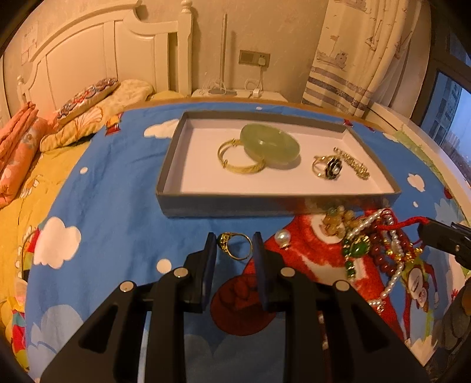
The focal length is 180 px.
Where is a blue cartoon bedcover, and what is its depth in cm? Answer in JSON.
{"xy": [118, 188], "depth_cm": 17.2}
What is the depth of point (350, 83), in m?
0.578
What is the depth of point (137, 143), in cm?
23.1
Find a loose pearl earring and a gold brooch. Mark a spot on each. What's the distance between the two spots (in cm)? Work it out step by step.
Loose pearl earring: at (281, 237), depth ≈ 14.2 cm
Gold brooch: at (352, 163), depth ≈ 23.1 cm
Difference across the image ≈ 16.2 cm
Depth difference = 23.1 - 14.2 = 8.9 cm
Straight-line distance = sqrt(difference across the image^2 + depth difference^2) = sqrt(16.2^2 + 8.9^2) = 18.5 cm
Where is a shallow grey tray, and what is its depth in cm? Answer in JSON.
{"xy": [165, 165], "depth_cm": 16.0}
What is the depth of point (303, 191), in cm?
19.2
